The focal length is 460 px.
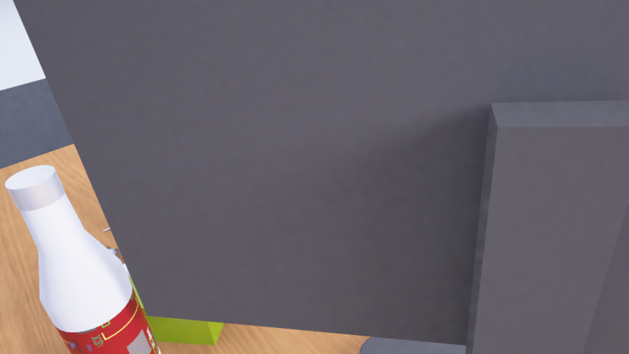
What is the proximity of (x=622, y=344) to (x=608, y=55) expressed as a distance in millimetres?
179

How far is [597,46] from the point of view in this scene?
0.614 ft

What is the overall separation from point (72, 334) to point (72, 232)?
3.19 inches

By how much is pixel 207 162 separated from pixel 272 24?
0.292 feet

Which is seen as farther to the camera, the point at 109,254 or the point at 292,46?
the point at 109,254

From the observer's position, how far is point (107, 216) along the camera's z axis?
0.298 m

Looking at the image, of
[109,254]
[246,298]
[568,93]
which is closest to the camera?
[568,93]

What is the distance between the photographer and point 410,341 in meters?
0.422

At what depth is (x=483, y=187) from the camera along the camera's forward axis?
0.740ft

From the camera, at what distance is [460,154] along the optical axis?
0.225 m

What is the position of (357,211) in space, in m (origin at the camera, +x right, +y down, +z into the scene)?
(0.024, 0.019, 0.255)

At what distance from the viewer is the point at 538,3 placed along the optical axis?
18.3 centimetres

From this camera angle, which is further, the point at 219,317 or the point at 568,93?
the point at 219,317

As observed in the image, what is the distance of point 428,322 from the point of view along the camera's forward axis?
0.291 metres

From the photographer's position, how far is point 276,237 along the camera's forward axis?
0.278 meters

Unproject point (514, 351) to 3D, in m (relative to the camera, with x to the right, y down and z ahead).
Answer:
(0.111, 0.096, 0.252)

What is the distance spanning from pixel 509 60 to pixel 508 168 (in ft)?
0.152

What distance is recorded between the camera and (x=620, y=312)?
257 mm

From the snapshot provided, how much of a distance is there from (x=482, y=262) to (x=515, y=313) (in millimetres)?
39

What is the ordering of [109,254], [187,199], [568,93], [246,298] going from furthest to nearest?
[109,254] → [246,298] → [187,199] → [568,93]

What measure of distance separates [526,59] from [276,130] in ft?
0.398

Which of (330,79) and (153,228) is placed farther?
(153,228)

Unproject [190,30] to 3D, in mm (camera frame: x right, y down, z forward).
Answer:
(-59, -70, 218)
